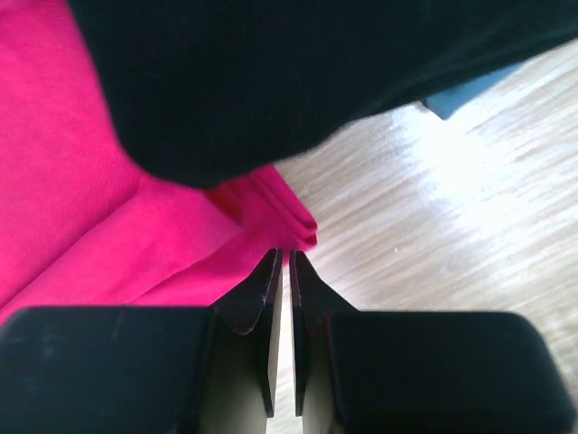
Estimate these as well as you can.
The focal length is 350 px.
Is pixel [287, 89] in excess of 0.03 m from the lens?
Yes.

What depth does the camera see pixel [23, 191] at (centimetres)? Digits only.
16.4

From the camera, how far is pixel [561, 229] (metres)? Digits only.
0.166

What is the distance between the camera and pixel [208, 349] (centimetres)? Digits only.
4.0

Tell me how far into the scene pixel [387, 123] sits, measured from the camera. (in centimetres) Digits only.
14.8

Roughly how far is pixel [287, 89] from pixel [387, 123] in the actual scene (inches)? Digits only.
3.8

